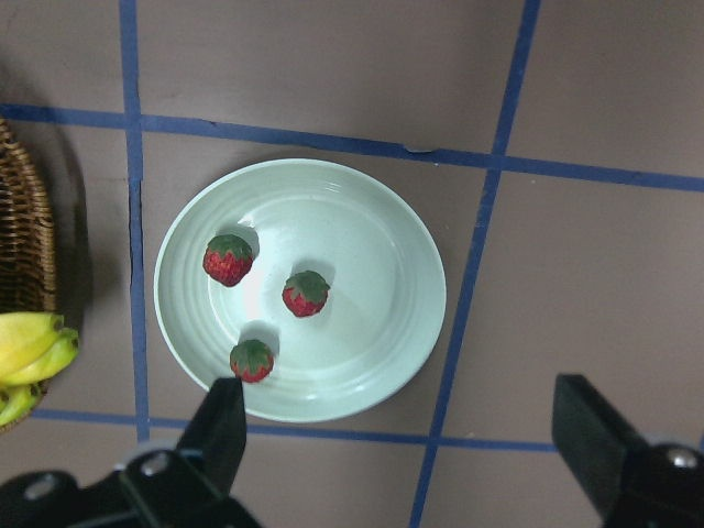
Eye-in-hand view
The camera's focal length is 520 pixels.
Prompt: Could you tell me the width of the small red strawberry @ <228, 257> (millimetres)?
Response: 29 mm, roughly.

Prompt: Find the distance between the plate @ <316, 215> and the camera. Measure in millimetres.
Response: The camera is 346 mm from the plate @ <316, 215>.

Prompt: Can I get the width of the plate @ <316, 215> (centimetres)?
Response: Roughly 19.5 cm.

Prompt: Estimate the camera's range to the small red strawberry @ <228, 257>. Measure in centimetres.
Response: It's 32.9 cm away.

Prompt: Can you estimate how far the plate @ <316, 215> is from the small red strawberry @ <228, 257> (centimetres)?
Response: That's roughly 6.4 cm.

